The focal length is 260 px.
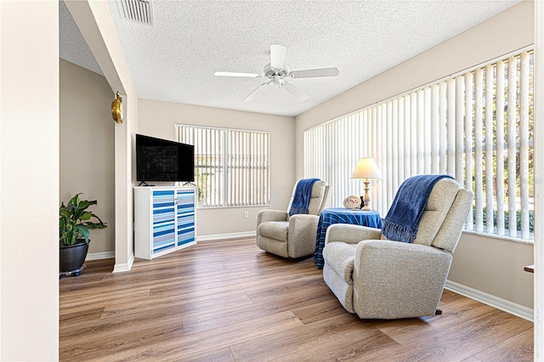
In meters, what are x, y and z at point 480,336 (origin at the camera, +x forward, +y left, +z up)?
(1.74, -1.38, -1.03)

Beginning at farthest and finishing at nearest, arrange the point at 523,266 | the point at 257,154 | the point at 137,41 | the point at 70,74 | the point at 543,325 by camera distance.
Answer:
1. the point at 257,154
2. the point at 70,74
3. the point at 137,41
4. the point at 523,266
5. the point at 543,325

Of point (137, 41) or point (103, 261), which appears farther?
point (103, 261)

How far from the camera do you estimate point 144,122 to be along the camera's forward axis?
4320 mm

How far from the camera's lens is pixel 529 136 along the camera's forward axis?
201cm

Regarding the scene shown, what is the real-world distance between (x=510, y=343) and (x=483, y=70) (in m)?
2.13

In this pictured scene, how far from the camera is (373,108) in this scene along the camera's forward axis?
3.51 meters

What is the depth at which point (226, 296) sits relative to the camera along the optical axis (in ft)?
7.77

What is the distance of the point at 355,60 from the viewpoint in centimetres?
297

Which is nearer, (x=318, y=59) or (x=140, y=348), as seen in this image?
(x=140, y=348)

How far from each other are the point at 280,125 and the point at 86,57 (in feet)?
10.8

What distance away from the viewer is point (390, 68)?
317 centimetres

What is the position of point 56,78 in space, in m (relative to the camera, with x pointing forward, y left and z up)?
(1.05, 0.86, 0.41)

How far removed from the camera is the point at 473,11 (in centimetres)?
213

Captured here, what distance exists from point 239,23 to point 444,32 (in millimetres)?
1881

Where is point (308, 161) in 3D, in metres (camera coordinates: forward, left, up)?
(5.15, -0.71, 0.39)

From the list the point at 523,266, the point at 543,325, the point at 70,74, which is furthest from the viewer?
the point at 70,74

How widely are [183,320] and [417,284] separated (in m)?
1.72

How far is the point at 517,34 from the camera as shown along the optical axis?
2.06 metres

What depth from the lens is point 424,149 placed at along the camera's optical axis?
9.25 feet

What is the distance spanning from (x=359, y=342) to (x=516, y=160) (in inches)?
73.6

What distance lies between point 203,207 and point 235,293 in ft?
8.27
